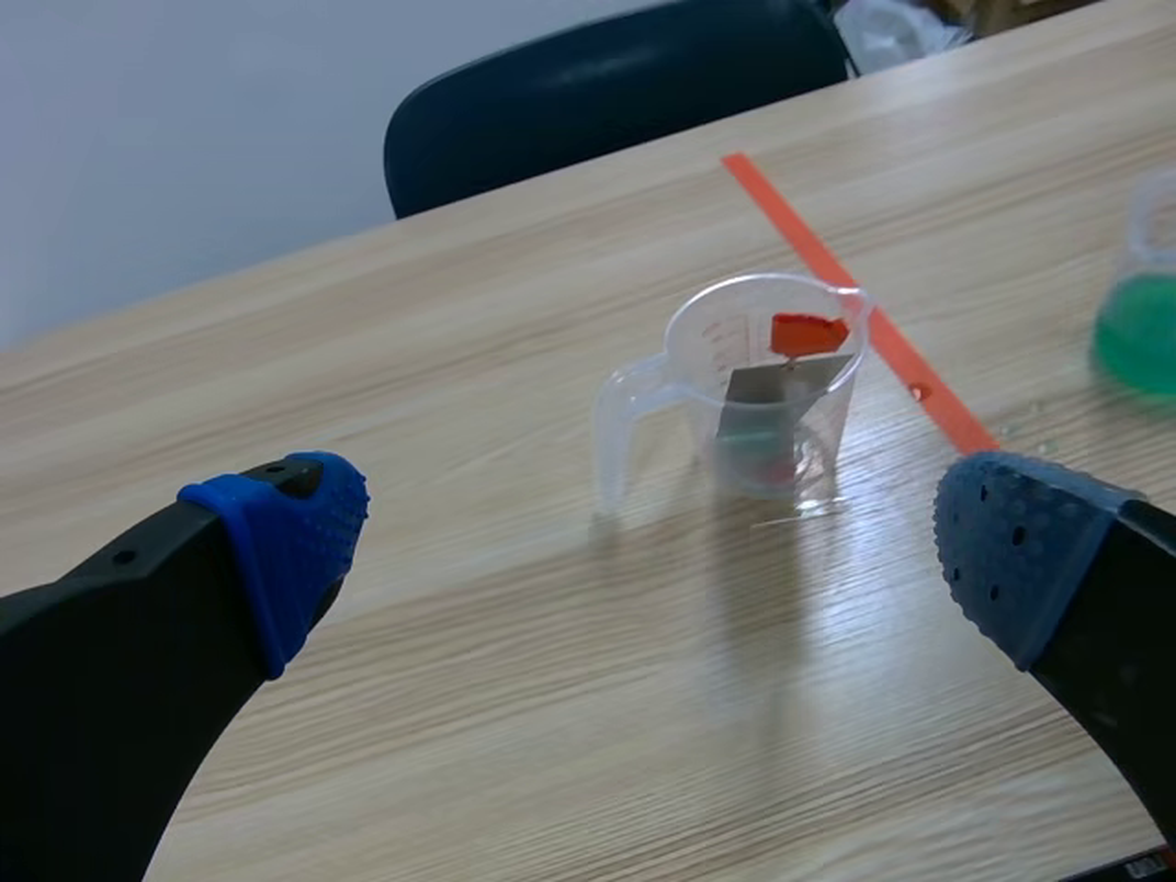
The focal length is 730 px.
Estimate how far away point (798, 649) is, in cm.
32.4
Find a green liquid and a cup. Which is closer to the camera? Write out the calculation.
Green liquid: at (1136, 320), depth ≈ 36.0 cm
Cup: at (765, 412), depth ≈ 30.8 cm
Compare the depths: 30.8 < 36.0
Closer to the camera: cup
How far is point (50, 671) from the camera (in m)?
0.062
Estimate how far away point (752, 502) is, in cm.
37.9
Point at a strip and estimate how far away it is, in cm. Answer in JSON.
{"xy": [932, 394], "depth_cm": 40.2}
